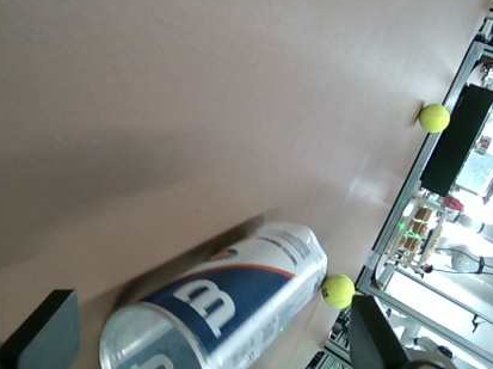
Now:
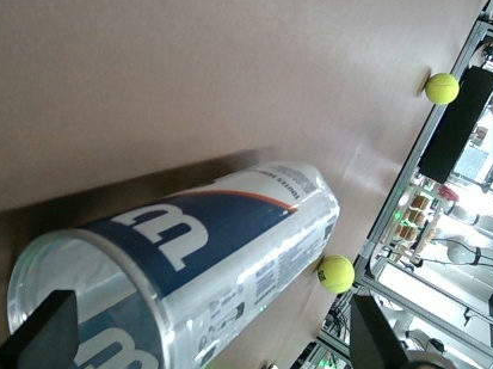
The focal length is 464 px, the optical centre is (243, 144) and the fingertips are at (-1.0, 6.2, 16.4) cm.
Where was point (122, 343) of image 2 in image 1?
[165, 366]
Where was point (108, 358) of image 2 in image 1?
out of view
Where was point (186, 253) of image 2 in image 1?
[222, 323]
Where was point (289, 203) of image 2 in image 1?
[289, 270]
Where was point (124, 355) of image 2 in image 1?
out of view
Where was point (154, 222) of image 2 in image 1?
[201, 299]
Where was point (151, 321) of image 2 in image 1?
[197, 359]
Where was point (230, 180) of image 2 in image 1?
[246, 250]
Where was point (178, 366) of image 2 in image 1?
out of view
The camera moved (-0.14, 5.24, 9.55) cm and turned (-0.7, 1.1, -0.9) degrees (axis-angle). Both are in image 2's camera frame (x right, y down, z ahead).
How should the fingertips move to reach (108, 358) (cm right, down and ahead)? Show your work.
Same point in image 1: out of view, so can't triangulate
Depth by eye ≈ 17.8 cm
Right of the camera ≈ -5.3 cm
Down from the camera ≈ 8.3 cm
Offset = (right, down, depth) − fingertips = (-5.3, 8.3, 17.8) − (-1.0, 6.2, 16.4) = (-4.3, 2.1, 1.4) cm
Between the fingers? no
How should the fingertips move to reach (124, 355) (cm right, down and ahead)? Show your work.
Same point in image 1: out of view, so can't triangulate
Depth by eye ≈ 17.8 cm
Right of the camera = (x − centre x) × depth ÷ focal length = (124 − 243) × 17.8 ÷ 464 = -4.6 cm
Down from the camera = (y − centre y) × depth ÷ focal length = (355 − 144) × 17.8 ÷ 464 = 8.1 cm
Offset = (right, down, depth) − fingertips = (-4.6, 8.1, 17.8) − (-1.0, 6.2, 16.4) = (-3.6, 1.9, 1.4) cm
Between the fingers? no
